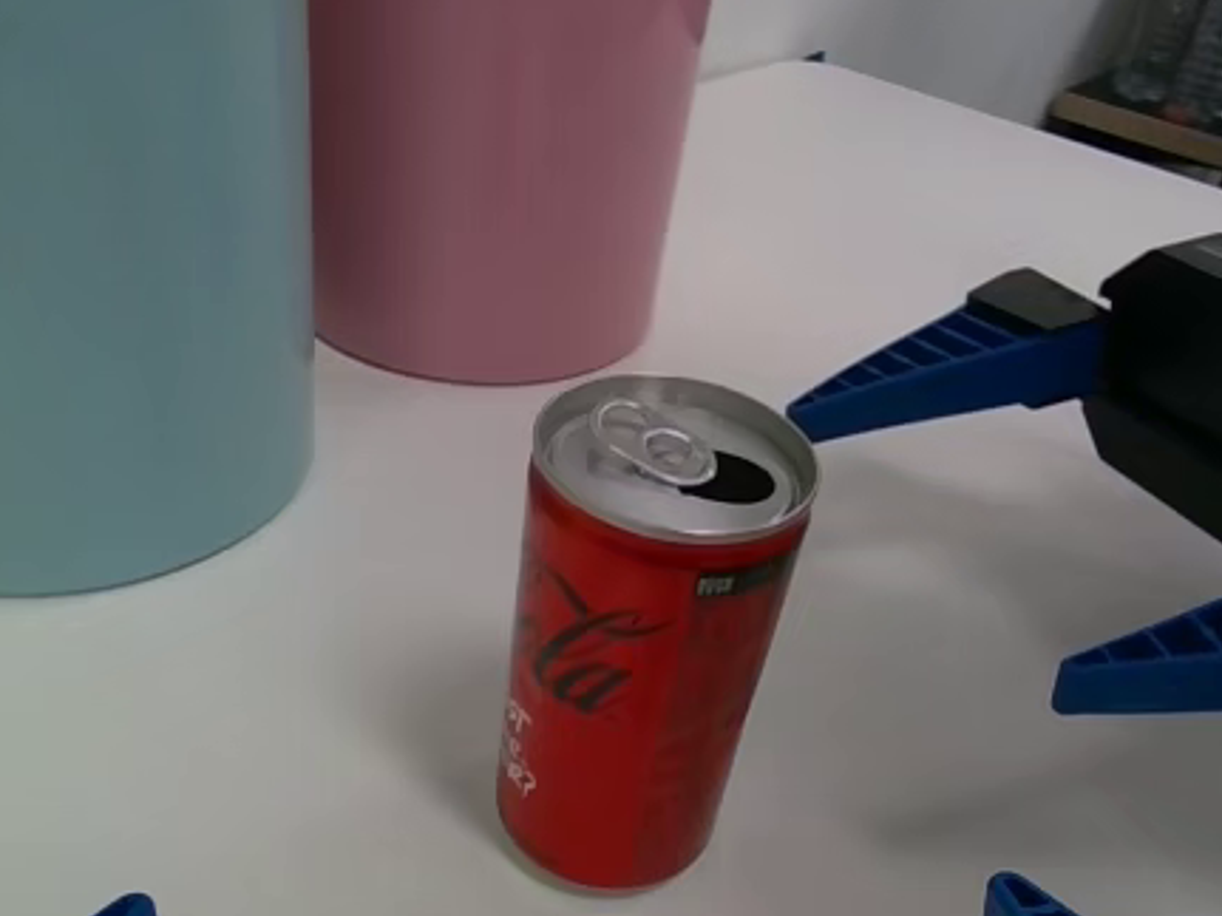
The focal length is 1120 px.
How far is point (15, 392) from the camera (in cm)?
26.3
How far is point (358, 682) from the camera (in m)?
0.292
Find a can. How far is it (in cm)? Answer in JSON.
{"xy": [659, 554], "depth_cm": 18.6}
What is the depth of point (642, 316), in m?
0.440
